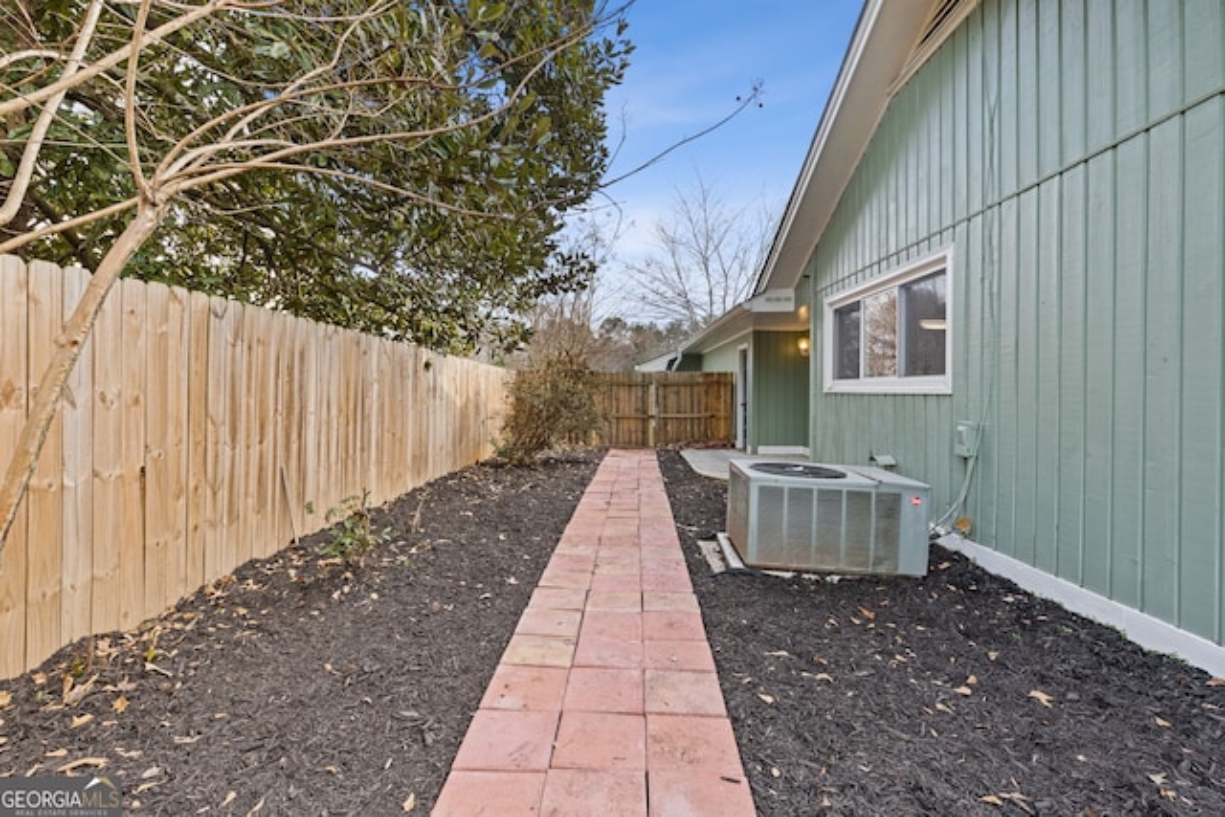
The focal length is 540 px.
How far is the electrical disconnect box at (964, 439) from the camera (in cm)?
384.5
